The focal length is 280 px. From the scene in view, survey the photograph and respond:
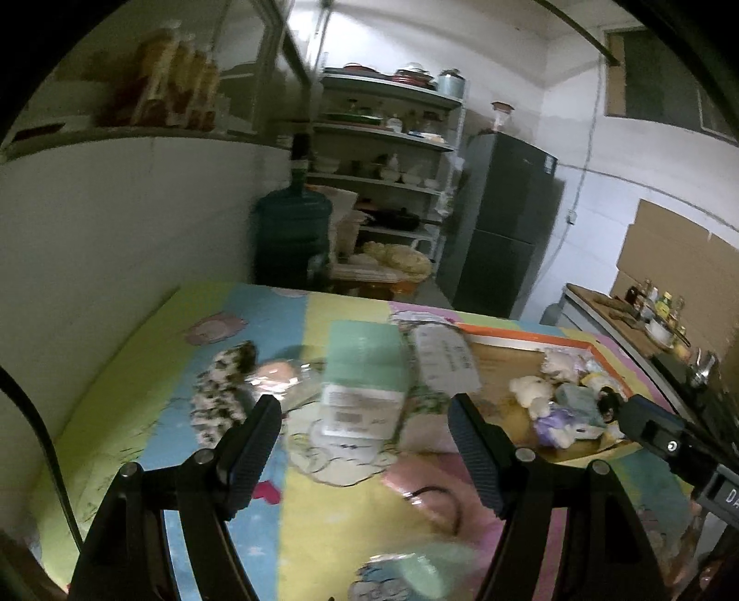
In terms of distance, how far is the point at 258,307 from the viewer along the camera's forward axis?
0.395 metres

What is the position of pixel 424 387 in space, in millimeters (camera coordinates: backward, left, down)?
(-222, -47, 52)

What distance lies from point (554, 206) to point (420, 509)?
2.377 m

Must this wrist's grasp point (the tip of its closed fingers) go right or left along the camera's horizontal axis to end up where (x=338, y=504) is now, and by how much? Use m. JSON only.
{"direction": "left", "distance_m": 0.021}

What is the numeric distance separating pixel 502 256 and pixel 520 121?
1.349m

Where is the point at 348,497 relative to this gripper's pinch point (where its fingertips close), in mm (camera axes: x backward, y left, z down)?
(-56, 13, 97)

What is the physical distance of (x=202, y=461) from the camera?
2.62 inches

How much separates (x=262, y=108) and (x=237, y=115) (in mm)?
246

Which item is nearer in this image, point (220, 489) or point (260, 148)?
point (220, 489)

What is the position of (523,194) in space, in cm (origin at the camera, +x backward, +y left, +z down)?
(-161.8, -109.7, -89.7)

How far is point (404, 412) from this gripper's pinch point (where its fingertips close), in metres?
0.096

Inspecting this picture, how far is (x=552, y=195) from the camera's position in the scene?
1.705 m

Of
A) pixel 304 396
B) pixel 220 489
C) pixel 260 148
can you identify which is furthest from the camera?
pixel 260 148

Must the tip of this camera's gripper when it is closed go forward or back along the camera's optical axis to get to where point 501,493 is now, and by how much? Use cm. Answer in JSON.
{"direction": "back", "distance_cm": 6.9}

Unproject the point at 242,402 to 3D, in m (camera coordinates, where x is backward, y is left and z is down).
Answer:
(-0.198, 0.095, 0.061)

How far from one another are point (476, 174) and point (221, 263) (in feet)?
5.898

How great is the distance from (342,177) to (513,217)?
1226 millimetres

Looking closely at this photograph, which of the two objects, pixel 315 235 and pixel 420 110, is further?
pixel 420 110

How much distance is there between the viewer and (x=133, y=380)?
0.755ft

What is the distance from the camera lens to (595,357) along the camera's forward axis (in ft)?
1.256

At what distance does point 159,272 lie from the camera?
0.361 metres

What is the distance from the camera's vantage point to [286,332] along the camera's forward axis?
35.5cm

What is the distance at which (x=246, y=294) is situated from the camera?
1.388 ft

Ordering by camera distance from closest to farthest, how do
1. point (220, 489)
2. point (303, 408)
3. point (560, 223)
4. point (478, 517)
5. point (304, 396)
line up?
point (220, 489) < point (478, 517) < point (304, 396) < point (303, 408) < point (560, 223)

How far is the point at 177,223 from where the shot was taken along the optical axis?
1.290ft

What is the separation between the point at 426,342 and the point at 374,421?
9.7cm

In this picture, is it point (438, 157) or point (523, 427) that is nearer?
point (523, 427)
